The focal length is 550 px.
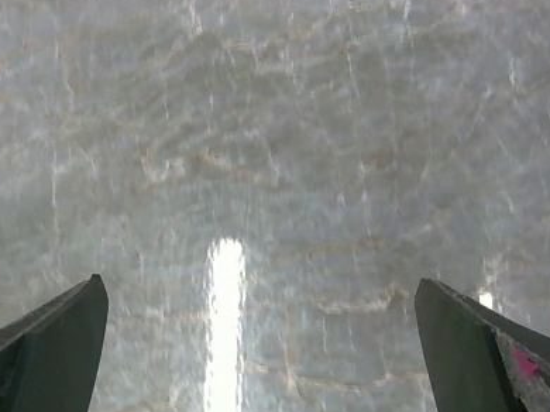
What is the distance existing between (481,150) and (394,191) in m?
0.046

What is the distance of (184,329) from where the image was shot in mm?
303

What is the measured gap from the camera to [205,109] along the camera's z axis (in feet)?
1.016

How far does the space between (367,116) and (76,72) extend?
178 millimetres

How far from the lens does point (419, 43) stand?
282 millimetres

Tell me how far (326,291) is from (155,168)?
11.9cm

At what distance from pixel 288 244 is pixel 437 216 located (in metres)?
0.077

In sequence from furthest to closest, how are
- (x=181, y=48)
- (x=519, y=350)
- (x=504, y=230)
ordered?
(x=181, y=48)
(x=504, y=230)
(x=519, y=350)

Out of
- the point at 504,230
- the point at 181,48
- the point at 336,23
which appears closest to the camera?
the point at 504,230

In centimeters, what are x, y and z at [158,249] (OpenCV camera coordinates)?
(-6.6, 2.4, 31.0)

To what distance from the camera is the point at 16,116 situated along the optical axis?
1.123 feet

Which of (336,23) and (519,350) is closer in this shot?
(519,350)

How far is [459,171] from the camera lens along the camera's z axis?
273mm

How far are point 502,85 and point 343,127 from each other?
8.0 cm

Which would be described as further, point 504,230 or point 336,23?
point 336,23

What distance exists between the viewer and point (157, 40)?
32.1cm

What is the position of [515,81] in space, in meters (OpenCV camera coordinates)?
(0.117, -0.061, 0.269)

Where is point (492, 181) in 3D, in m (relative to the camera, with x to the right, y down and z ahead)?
(0.106, -0.012, 0.268)

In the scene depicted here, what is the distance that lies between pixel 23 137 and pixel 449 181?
0.253 m

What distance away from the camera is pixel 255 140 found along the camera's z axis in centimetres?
30.1

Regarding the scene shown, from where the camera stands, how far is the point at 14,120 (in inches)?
13.48

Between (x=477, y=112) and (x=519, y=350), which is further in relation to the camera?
(x=477, y=112)

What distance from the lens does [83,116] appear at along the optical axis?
12.98 inches
